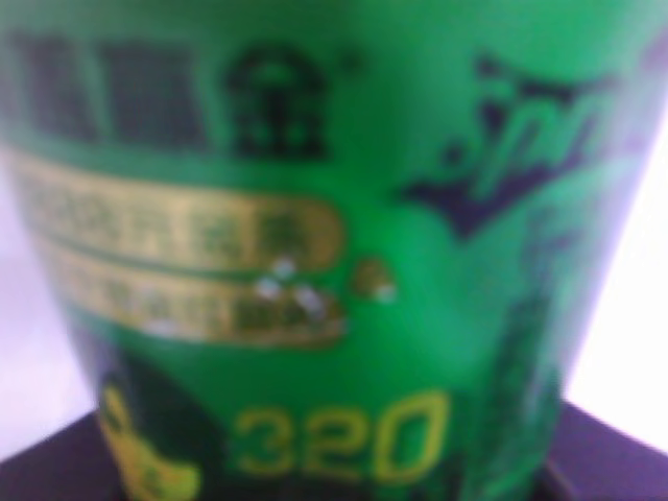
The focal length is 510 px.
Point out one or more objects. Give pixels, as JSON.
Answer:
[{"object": "green label", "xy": [313, 252]}]

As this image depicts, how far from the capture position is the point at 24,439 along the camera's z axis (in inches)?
8.98

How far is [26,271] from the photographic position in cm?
22.7

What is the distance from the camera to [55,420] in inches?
9.74

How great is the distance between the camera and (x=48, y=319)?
0.24 metres

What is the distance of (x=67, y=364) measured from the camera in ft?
0.83
